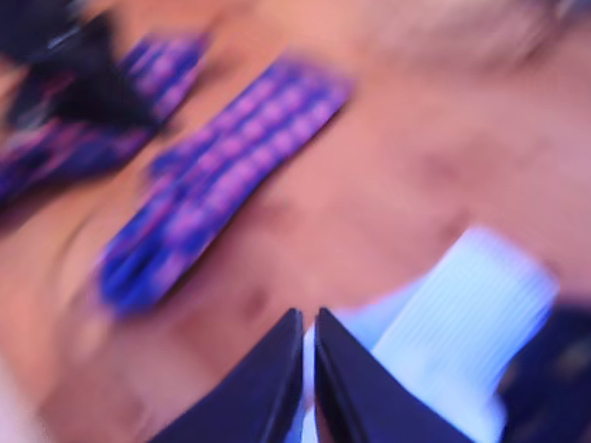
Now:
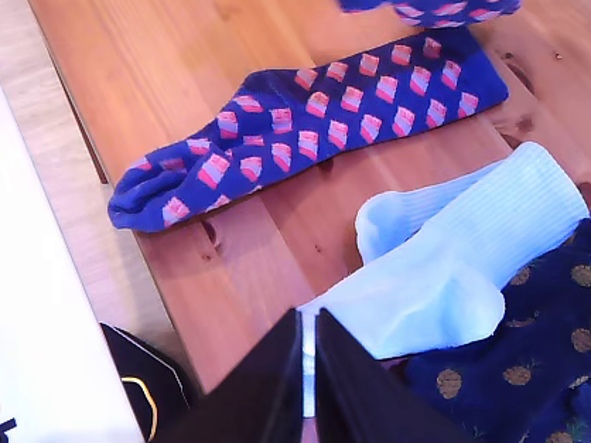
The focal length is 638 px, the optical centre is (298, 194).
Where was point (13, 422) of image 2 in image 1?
out of view
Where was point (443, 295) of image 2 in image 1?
hidden
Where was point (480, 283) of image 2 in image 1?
[453, 407]
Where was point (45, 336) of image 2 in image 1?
out of view
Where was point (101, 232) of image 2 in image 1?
out of view
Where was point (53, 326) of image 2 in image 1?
out of view
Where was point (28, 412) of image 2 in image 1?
out of view
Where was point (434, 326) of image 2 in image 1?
out of view
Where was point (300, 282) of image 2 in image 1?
out of view
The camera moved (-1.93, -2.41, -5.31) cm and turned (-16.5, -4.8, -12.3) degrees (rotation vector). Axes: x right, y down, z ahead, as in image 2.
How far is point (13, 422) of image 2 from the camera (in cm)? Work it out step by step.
In image 1: out of view, so can't triangulate
Depth ≈ 33.9 cm
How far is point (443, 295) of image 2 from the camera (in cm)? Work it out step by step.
In image 1: hidden, so can't triangulate
Depth ≈ 36.2 cm
